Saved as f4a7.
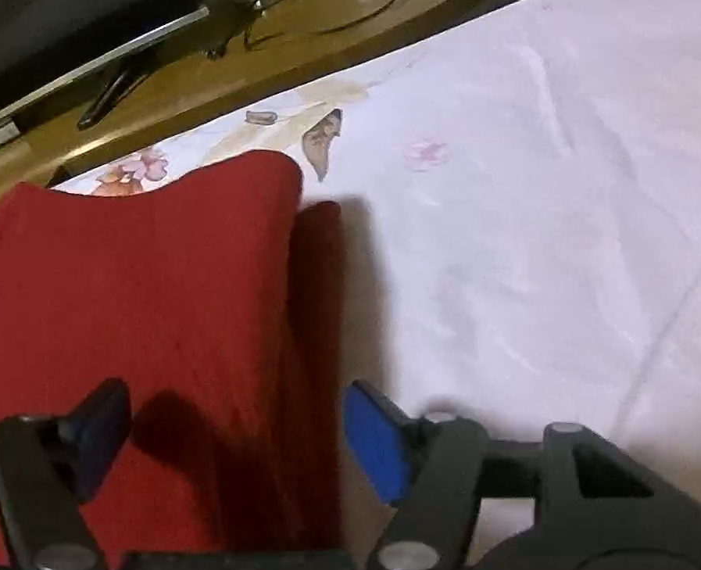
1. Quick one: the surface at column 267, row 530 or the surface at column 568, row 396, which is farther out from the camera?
The surface at column 568, row 396
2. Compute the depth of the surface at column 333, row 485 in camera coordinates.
About 170 millimeters
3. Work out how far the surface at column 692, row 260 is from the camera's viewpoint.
About 192 millimeters
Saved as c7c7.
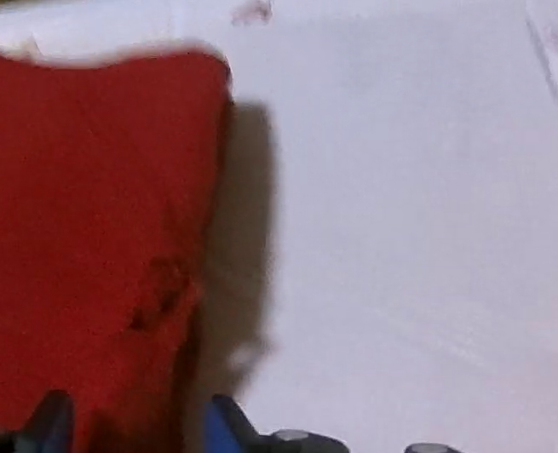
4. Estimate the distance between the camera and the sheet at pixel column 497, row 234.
About 248 millimeters
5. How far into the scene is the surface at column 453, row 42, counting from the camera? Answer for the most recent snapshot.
About 360 millimeters
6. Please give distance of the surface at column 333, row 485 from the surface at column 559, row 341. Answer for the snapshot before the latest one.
About 90 millimeters
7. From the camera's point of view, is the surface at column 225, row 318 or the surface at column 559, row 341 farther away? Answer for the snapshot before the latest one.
The surface at column 559, row 341
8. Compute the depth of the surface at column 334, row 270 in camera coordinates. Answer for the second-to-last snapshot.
About 242 millimeters
